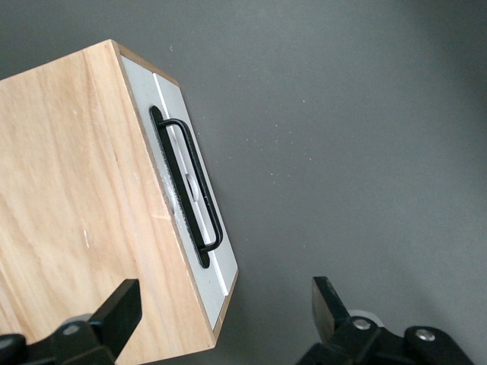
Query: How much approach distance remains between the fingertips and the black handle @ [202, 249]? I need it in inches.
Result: 7.7 inches.
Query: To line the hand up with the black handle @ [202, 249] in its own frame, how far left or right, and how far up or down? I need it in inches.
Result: Left by 1.7 inches / down by 1.3 inches.
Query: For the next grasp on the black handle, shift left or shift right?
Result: Left.
